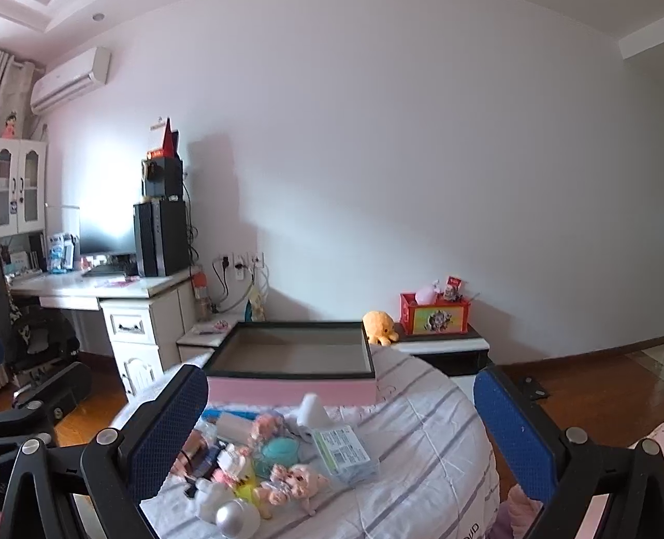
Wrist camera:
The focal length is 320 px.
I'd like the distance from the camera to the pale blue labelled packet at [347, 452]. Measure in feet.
Roughly 1.0 ft from the viewpoint.
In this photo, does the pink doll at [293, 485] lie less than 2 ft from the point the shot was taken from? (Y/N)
Y
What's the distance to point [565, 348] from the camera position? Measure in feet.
It's roughly 5.6 ft from the lens.
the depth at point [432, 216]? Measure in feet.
Roughly 5.3 ft from the viewpoint.
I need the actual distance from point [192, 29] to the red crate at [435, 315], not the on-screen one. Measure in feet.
I'd say 7.4 ft.
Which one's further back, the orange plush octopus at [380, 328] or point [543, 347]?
The more distant is point [543, 347].
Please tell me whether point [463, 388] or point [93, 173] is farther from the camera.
Farther: point [93, 173]
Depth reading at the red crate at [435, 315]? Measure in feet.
Its depth is about 4.9 ft.
